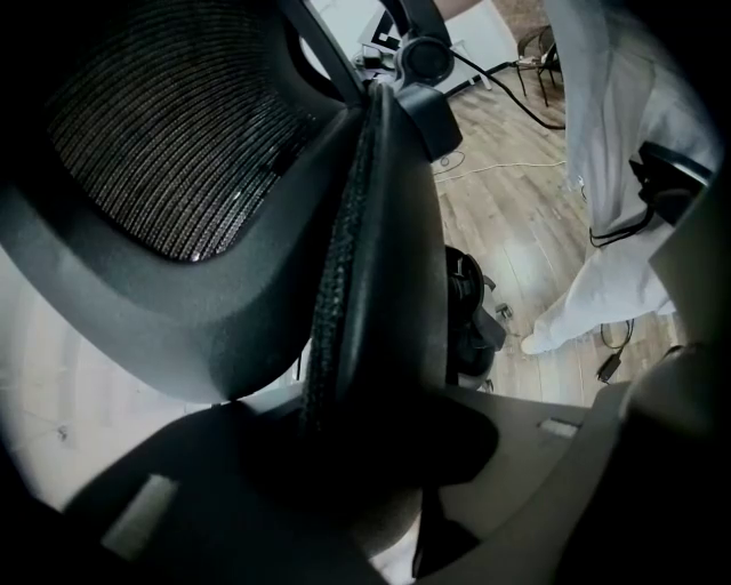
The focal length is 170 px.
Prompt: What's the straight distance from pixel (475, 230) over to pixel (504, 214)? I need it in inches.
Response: 8.4 inches

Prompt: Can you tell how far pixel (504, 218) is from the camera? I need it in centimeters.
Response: About 85.5 centimeters.

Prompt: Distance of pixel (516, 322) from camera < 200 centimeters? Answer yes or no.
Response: yes

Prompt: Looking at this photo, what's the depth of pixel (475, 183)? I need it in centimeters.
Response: It's roughly 105.8 centimeters from the lens.

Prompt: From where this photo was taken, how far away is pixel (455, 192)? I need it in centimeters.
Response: Close to 118.1 centimeters.

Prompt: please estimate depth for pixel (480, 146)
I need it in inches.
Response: The depth is 42.7 inches.

